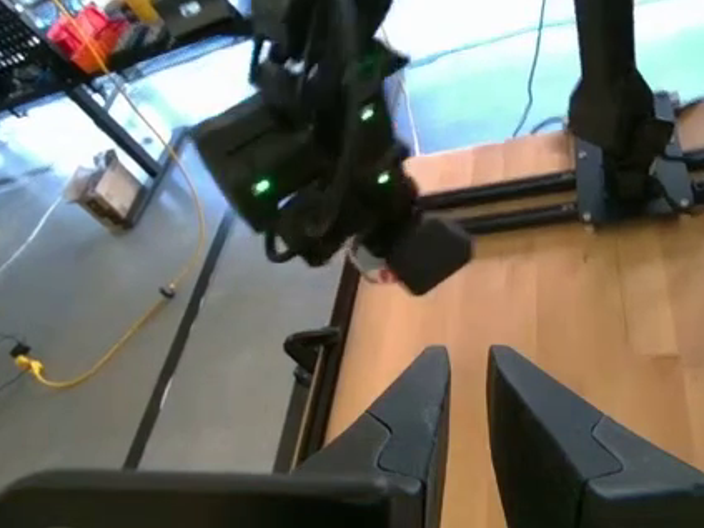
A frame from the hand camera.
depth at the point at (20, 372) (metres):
2.52
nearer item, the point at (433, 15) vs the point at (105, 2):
point at (105, 2)
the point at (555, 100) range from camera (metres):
2.12
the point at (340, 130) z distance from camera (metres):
0.35
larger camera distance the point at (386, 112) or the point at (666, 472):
point at (386, 112)
